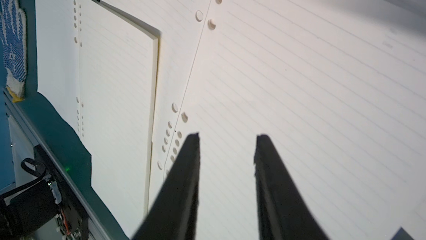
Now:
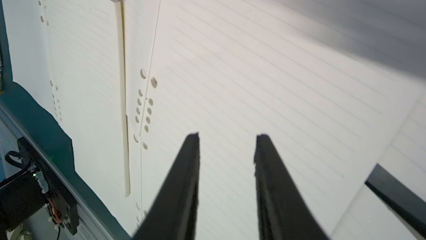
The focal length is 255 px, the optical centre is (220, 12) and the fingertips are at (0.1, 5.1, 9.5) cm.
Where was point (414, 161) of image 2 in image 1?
out of view
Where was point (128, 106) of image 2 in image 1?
[155, 134]
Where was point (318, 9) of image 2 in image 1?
[351, 80]
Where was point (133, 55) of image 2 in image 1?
[165, 89]
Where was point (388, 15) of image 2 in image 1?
[417, 97]
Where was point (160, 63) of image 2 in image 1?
[192, 101]
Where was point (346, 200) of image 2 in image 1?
out of view
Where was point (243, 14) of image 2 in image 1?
[279, 71]
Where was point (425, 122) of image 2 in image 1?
out of view
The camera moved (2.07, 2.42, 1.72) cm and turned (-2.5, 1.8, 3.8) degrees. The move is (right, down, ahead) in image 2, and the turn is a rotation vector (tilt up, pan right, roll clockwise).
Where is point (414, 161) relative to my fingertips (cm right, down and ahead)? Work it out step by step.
Match in image 1: out of view, so can't triangulate
Depth by eye ≈ 11.3 cm
Right of the camera ≈ 8.6 cm
Down from the camera ≈ 6.2 cm
Offset = (right, down, depth) - fingertips = (8.6, 6.2, 11.3) - (0.1, 5.1, 9.5) = (8.5, 1.1, 1.8) cm
If I closed now, would that point be between the fingertips? no
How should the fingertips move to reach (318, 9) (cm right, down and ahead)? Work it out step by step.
Match in image 1: (351, 80)
Lens distortion: small, but non-square pixels can throw off triangulation
Depth by eye ≈ 12.2 cm
Right of the camera = (x - centre x) · depth / focal length = (318 - 220) · 12.2 / 255 = 4.7 cm
Down from the camera = (y - centre y) · depth / focal length = (9 - 12) · 12.2 / 255 = -0.1 cm
Offset = (right, down, depth) - fingertips = (4.7, -0.1, 12.2) - (0.1, 5.1, 9.5) = (4.6, -5.2, 2.7) cm
If I closed now, would that point be between the fingertips? no
